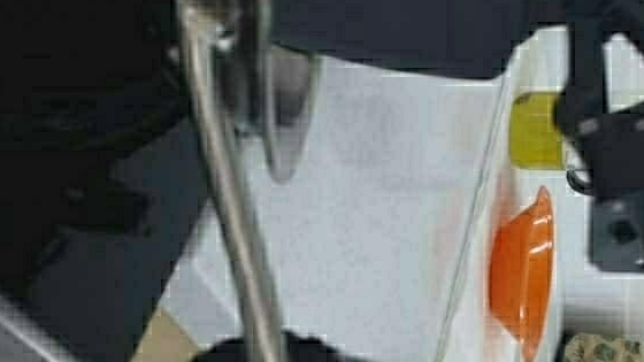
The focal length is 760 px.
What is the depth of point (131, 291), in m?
0.282
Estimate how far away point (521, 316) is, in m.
0.759
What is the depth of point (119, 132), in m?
0.281
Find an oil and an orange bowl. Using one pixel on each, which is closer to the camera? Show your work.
Oil: pixel (535, 130), depth: about 83.3 cm
Orange bowl: pixel (521, 274), depth: about 75.3 cm
Comparison: 75.3 < 83.3
Closer: orange bowl
